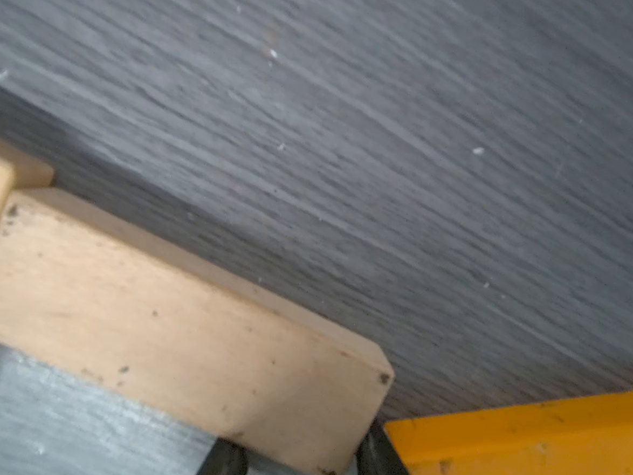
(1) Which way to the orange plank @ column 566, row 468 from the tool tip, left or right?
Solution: right
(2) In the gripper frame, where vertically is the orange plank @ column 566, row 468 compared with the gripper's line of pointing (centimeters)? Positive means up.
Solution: -0.3
